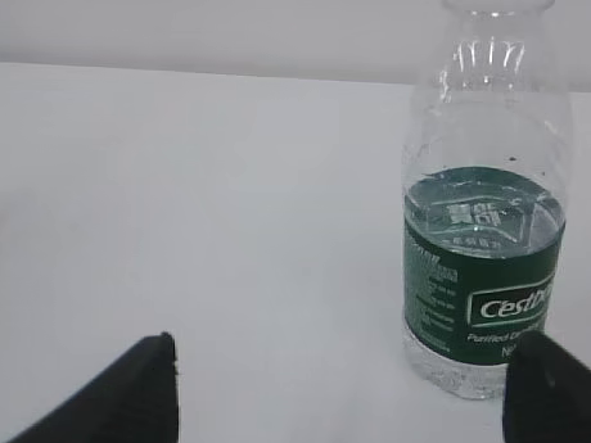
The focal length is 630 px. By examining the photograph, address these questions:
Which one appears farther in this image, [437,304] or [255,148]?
[255,148]

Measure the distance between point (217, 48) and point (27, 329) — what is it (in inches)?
13.11

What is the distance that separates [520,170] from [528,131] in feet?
0.042

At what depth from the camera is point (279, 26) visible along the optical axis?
21.49 inches

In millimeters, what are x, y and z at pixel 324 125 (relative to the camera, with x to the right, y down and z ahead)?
(22, -72, 470)

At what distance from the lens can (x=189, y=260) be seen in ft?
1.174

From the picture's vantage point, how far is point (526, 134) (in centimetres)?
20.1

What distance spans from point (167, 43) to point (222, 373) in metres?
0.394

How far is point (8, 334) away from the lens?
328 millimetres

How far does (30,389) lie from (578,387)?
0.267 m

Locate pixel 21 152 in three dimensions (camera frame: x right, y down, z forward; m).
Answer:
(-0.204, -0.052, 0.491)

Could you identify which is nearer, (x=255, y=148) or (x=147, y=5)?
(x=255, y=148)

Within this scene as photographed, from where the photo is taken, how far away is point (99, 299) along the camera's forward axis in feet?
1.116

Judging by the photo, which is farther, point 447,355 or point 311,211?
point 311,211

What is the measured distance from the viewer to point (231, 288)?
13.15 inches

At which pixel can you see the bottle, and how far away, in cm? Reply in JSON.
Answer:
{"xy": [483, 194], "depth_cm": 20.5}

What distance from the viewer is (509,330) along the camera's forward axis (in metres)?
0.227

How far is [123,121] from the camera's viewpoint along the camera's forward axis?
1.684ft
